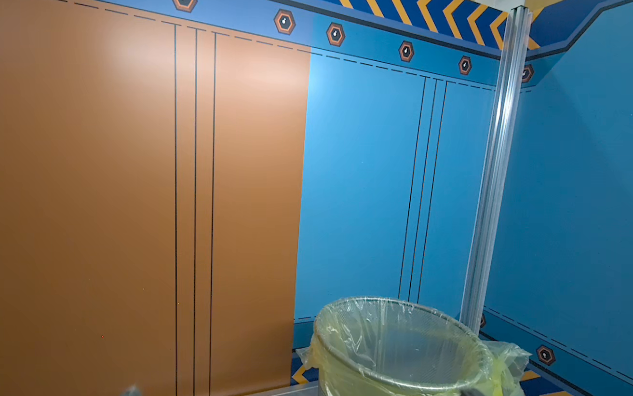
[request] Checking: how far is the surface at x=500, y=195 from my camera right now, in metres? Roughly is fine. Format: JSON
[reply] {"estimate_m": 0.97}
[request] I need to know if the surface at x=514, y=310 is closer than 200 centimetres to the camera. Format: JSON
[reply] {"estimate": true}
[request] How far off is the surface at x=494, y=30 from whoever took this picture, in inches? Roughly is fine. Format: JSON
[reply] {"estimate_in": 37}
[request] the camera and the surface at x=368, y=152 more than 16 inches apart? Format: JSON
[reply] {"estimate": true}
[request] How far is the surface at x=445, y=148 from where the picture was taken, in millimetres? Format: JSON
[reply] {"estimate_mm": 920}
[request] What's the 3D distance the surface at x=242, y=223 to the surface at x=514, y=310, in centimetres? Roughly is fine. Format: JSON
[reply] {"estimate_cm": 79}
